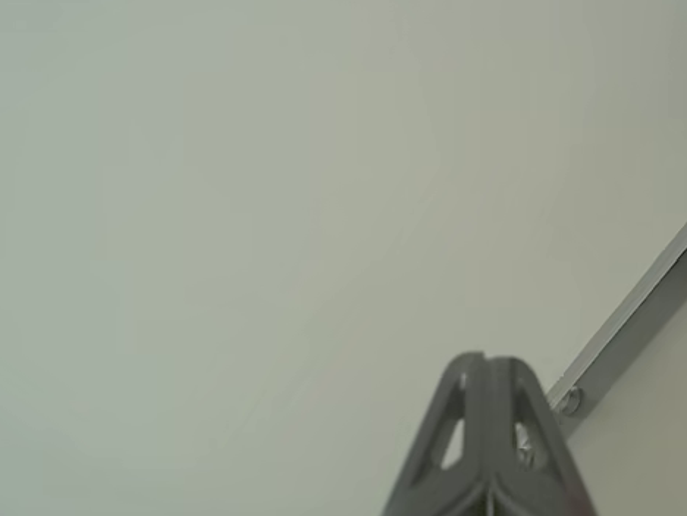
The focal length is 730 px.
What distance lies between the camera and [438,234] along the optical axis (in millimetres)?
679

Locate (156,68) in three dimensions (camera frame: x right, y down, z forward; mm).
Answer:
(-144, -148, 612)

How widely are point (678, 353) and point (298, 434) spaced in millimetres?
420

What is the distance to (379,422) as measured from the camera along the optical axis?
0.786 metres

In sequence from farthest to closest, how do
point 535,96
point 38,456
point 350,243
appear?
1. point 38,456
2. point 350,243
3. point 535,96

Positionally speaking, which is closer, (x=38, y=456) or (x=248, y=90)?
(x=248, y=90)

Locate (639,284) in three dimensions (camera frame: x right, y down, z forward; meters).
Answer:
(0.304, 0.026, 0.705)

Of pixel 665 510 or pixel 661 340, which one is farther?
pixel 661 340

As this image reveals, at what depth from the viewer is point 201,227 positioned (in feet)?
2.223

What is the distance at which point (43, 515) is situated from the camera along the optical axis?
838 mm

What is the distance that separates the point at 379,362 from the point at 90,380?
0.286m

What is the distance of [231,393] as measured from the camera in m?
0.763

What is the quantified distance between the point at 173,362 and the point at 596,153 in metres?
0.456

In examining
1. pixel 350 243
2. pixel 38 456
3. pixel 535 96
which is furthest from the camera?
pixel 38 456

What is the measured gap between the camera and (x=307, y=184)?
25.89 inches

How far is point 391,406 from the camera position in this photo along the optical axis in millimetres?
774

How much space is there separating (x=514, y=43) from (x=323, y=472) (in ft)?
1.655

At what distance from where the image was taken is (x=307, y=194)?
66.2 centimetres

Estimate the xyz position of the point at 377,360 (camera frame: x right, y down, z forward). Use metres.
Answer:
(0.037, 0.108, 0.747)

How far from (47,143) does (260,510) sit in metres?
0.461

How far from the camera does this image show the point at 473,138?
0.636 metres

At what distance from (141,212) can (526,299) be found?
0.370m
